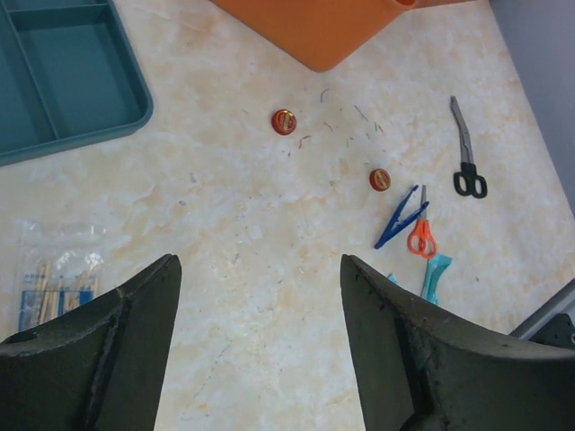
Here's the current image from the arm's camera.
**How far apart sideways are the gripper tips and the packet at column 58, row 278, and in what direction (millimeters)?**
148mm left.

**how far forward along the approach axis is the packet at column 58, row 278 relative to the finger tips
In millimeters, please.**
67mm.

